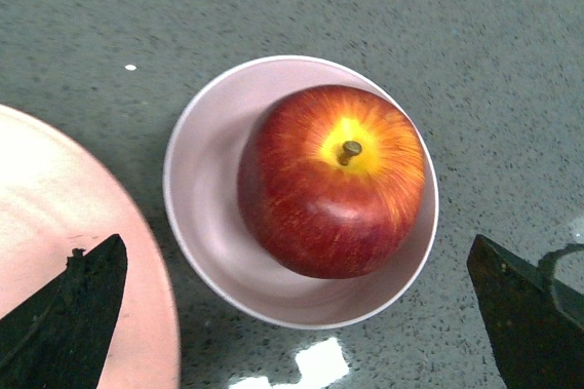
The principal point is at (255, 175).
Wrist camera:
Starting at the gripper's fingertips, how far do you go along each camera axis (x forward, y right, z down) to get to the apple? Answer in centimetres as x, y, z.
(4.5, 1.7, -2.0)
